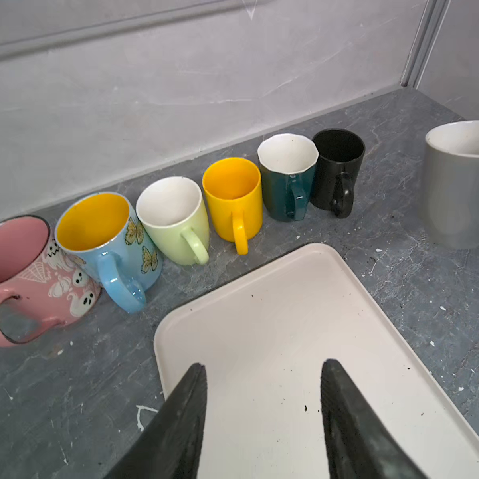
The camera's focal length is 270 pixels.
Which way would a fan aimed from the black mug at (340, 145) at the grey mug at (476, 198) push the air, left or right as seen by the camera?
Right
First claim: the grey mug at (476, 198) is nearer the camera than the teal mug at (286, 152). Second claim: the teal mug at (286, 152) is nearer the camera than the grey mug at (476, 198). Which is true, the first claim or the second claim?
The first claim
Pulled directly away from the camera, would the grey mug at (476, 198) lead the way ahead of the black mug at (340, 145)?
No
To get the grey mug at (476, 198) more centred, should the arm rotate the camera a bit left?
No
